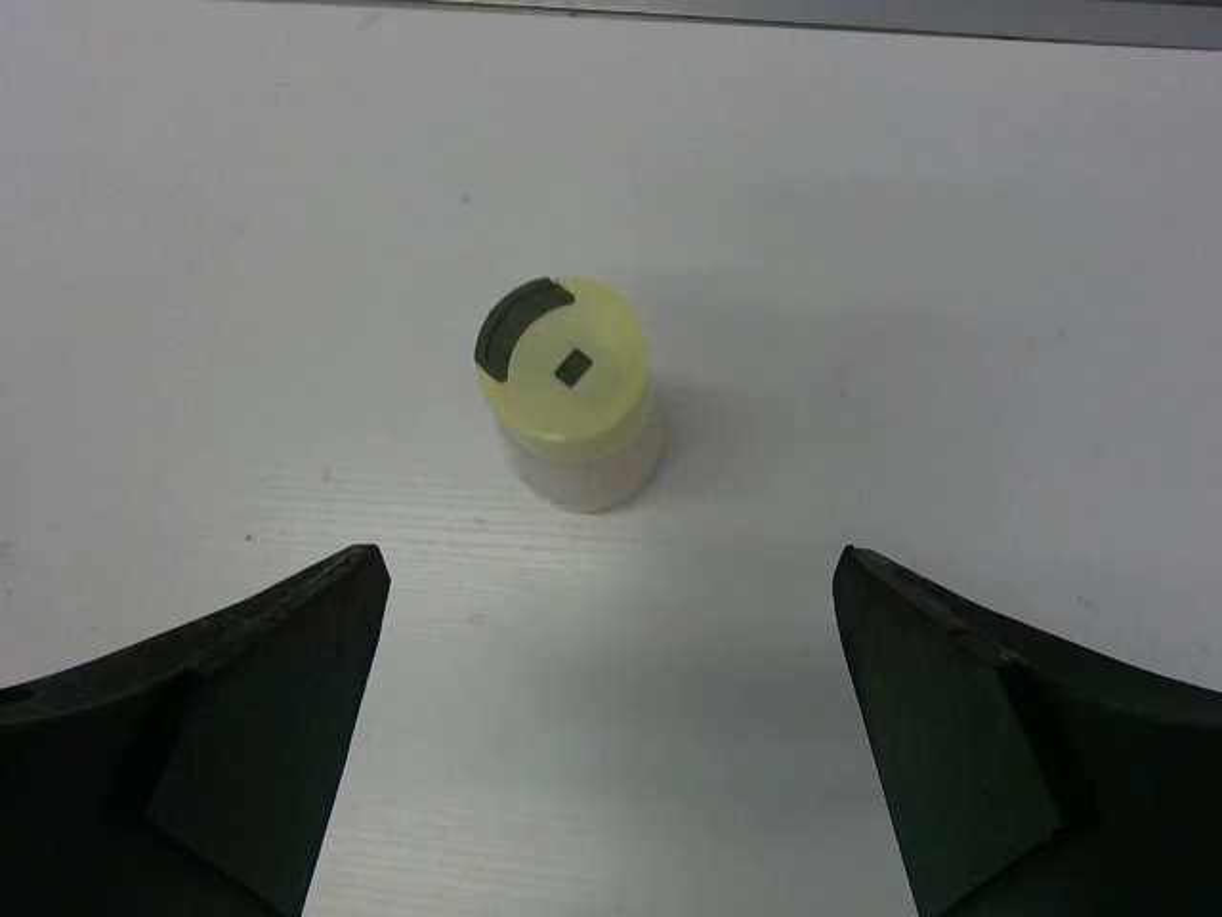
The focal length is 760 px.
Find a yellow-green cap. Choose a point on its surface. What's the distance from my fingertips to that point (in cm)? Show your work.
Where the fingertips would meet: pixel (604, 561), depth ≈ 14.9 cm
Yellow-green cap: pixel (562, 348), depth ≈ 19.9 cm
Ahead = object depth − fingertip depth = 19.9 − 14.9 = 5.0 cm
Right of the fingertips ≈ -1.1 cm
Down from the fingertips ≈ -4.9 cm
Straight-line distance = √(ahead² + right² + down²) = √(5.0² + (-1.1)² + (-4.9)²) = 7.1 cm
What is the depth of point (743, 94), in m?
0.324
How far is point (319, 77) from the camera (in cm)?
33.2
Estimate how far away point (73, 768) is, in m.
0.065
